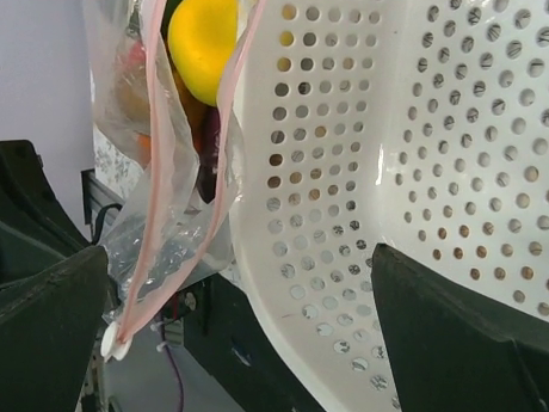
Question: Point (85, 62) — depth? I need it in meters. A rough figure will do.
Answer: Roughly 0.70 meters

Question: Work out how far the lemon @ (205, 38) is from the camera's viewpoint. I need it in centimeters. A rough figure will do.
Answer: Roughly 26 centimeters

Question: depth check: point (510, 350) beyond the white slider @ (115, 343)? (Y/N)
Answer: N

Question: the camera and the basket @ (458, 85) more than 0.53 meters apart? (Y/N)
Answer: N

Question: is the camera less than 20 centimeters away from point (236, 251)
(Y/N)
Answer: N

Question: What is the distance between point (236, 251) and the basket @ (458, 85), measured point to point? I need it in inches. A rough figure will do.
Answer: Roughly 5 inches

